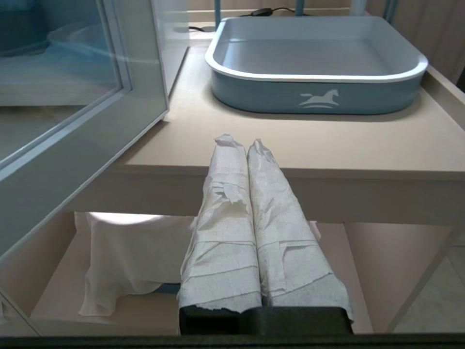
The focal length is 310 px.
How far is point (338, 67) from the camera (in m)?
0.614
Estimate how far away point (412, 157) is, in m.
0.393
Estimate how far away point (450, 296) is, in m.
1.220
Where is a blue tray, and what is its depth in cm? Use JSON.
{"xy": [318, 63], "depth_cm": 63.4}
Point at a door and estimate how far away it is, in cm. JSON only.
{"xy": [27, 97], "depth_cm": 49.8}
